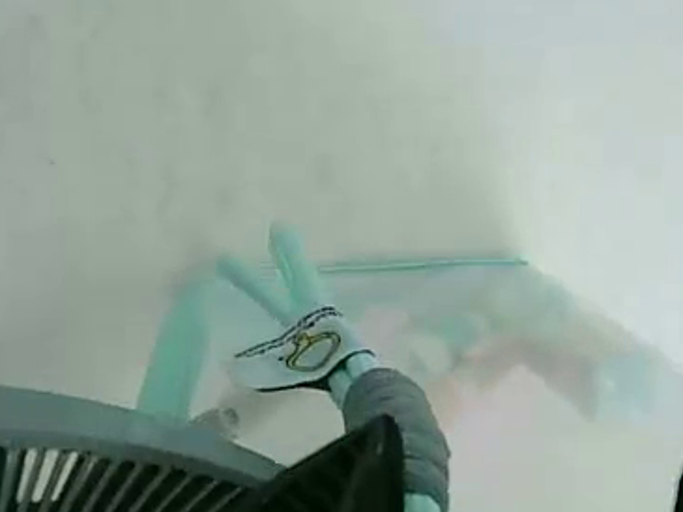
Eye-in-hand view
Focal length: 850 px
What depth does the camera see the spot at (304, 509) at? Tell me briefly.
4.3 inches, roughly.
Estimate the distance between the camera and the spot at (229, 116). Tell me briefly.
11.3 inches or so.
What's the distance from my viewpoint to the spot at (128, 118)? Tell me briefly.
About 11.3 inches.
